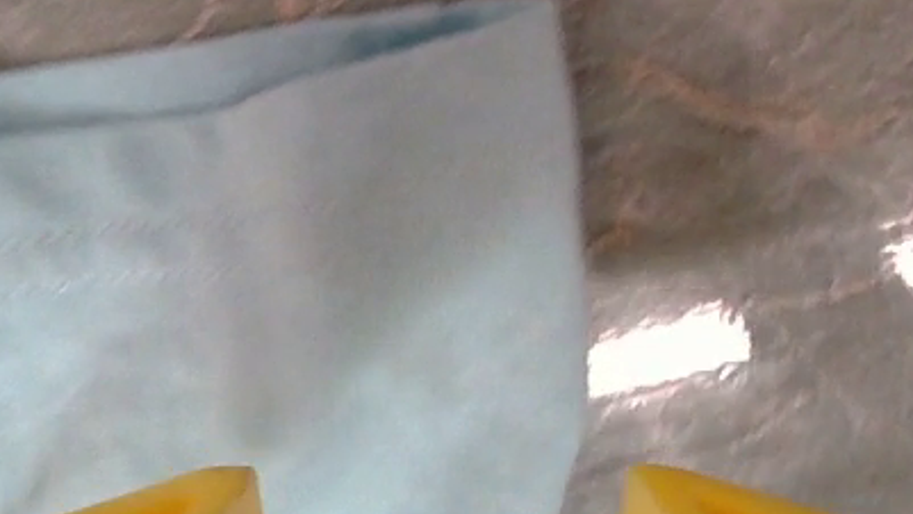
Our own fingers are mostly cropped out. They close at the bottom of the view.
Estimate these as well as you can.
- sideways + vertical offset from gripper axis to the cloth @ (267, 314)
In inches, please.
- left 0.9 inches / up 0.1 inches
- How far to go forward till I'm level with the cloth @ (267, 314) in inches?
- 1.3 inches
